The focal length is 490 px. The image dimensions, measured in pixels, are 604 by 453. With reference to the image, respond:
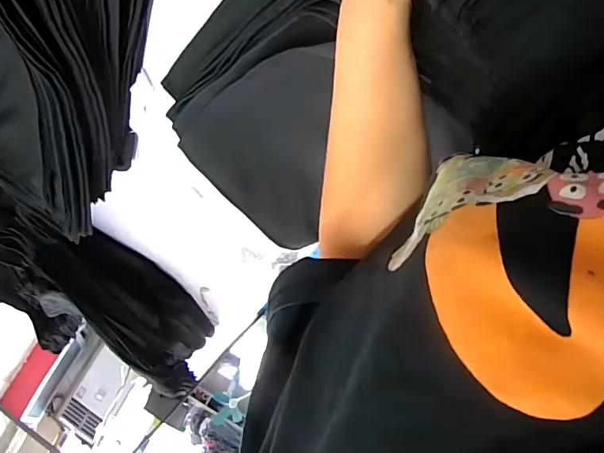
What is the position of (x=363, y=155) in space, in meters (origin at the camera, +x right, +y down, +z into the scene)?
(0.042, -0.048, 0.324)

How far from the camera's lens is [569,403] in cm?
13.7

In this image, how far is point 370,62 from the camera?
30.0cm

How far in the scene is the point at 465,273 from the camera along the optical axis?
166 millimetres

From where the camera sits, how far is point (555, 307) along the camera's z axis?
0.141m

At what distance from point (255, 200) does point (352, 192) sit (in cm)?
28.4

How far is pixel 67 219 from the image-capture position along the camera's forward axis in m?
0.693

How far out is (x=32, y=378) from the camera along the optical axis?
3.537 m

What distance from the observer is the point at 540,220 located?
158 mm

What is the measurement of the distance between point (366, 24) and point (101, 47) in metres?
0.378

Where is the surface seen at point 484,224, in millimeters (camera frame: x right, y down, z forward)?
(68, 0, 172)

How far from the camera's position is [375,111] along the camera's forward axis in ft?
1.022

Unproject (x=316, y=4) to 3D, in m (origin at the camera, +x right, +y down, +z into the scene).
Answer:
(0.005, -0.176, 0.362)

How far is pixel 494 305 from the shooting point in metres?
0.156
